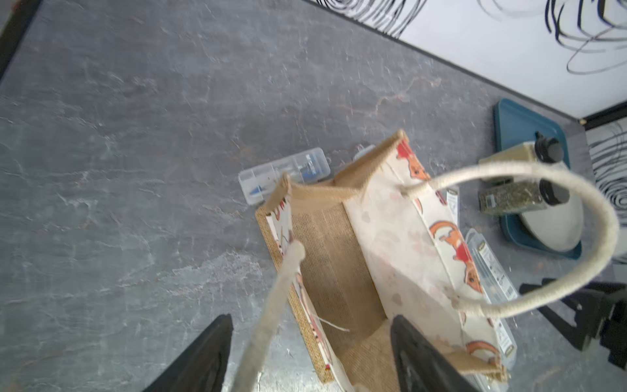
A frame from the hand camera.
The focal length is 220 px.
[request] Distance, please: fingertips to the canvas bag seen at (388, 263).
[reply] That's about 204 mm.
